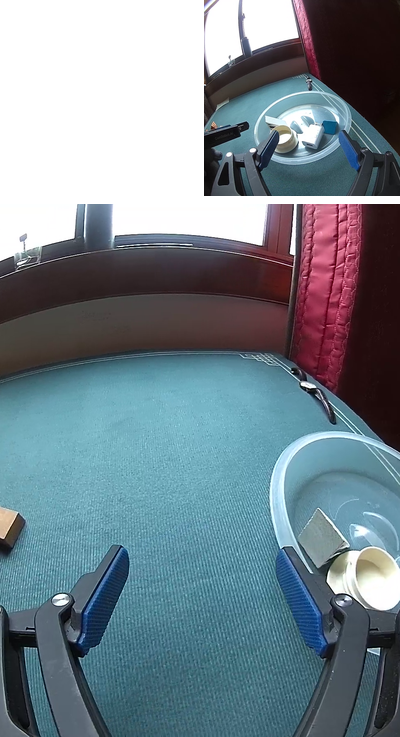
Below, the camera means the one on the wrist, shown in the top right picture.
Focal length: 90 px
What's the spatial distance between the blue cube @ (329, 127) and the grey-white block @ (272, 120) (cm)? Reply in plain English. About 13.6 cm.
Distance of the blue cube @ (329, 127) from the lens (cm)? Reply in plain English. I'd estimate 18.6 cm.
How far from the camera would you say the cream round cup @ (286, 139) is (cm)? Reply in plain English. That's 18.1 cm.
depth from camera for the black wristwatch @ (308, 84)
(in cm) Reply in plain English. It's about 41.7 cm away.
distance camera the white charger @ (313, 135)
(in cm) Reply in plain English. The depth is 16.3 cm.
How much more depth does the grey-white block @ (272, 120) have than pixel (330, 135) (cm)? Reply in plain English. Around 3.8 cm, I think.
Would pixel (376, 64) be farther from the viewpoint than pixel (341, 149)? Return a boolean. True
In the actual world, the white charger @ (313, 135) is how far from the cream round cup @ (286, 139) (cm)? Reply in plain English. Estimated: 6.0 cm.
